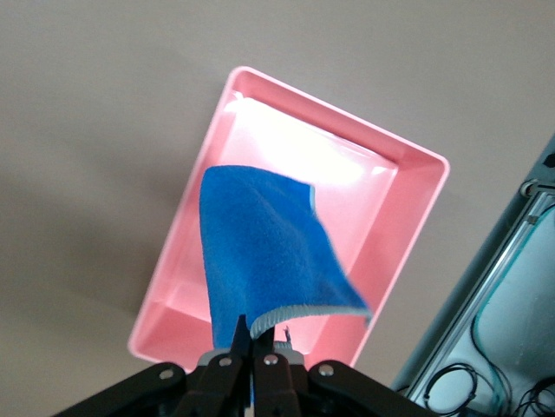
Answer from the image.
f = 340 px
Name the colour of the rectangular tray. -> Pink
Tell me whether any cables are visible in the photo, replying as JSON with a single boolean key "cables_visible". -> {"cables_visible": true}
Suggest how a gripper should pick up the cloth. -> Pinch a loose edge or fold
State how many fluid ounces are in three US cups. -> There are 24 US fluid ounces in three US cups.
What is the distance between the camera and the blue cloth near x=264, y=252? -> About 16.2 centimeters
What is the distance between the camera and the point at x=340, y=145? -> About 42.9 centimeters
